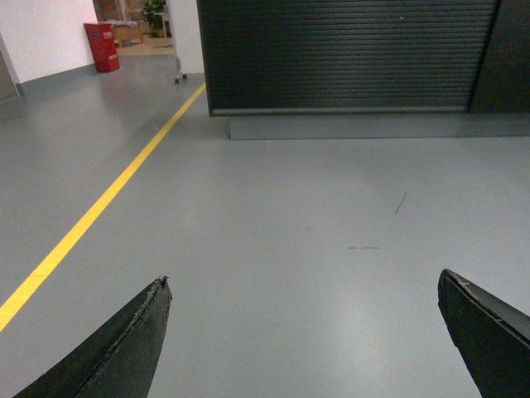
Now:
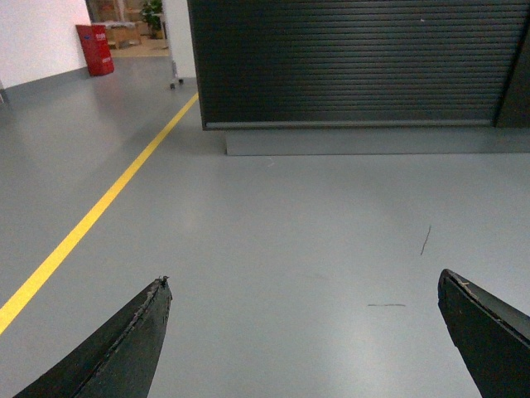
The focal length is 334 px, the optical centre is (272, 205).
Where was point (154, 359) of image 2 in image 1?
on the gripper
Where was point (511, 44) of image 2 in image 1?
[481, 38]
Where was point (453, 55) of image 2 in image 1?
[431, 48]
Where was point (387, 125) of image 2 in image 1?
[374, 111]
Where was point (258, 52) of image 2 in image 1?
[260, 46]
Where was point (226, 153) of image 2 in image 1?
[230, 138]
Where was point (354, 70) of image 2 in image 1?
[344, 62]
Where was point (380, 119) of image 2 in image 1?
[368, 106]
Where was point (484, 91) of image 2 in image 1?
[459, 81]
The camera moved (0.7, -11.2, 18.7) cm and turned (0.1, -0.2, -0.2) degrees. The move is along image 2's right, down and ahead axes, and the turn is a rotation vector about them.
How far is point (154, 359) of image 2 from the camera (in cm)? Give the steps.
Same point in image 1: it moves with the camera, so can't triangulate
Depth by eye ≈ 8.8 cm
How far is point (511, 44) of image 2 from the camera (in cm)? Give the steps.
Same point in image 1: (481, 38)
Lens distortion: small
With the camera's turn undone = (481, 38) rotated by (-0.1, 0.2, 0.2) degrees = (483, 39)
Shift in x = 483 − 511 = -28 px
Pixels from centre = 483 − 272 = 211 px
Depth = (focal length × move right − pixels from centre × move ahead) / shift = (334 × 0.7 − 211 × 18.7) / (-28) = (233.8 − 3945.7) / (-28) = -3711.9 / (-28) = 132.6 cm
